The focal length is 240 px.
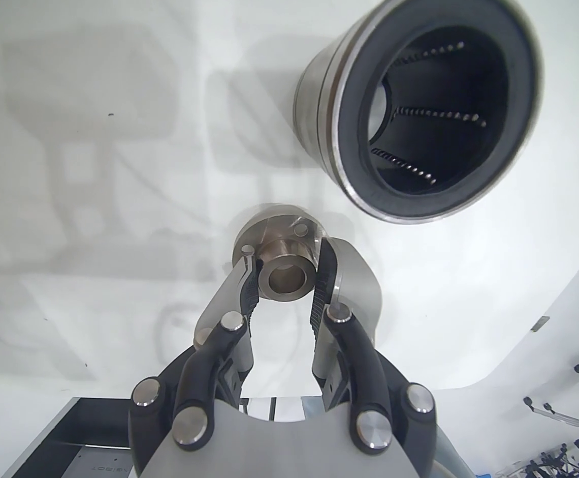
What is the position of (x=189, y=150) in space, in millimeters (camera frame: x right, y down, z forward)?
(-49, -42, 119)

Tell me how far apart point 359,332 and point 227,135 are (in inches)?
4.03

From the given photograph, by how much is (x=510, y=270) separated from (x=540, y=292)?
0.168 feet

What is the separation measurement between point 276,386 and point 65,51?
10.41 inches

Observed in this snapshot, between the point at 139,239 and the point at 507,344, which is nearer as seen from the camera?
the point at 139,239

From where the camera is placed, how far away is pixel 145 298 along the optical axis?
160 millimetres

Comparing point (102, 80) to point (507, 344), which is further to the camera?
point (507, 344)

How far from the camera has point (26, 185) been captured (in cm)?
11.7

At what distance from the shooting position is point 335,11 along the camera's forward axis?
0.320 ft

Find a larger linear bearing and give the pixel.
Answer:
(318, 106)

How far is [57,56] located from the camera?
94 mm

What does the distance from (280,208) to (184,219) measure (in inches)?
2.11

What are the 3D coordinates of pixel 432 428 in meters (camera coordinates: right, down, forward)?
(0.037, 0.049, 0.061)

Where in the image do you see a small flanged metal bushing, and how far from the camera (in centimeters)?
(279,235), 13.5 centimeters

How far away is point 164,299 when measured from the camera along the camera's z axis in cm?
16.3

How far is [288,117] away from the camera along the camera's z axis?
116 mm

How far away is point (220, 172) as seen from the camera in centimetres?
12.6

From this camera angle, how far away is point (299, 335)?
0.192 meters
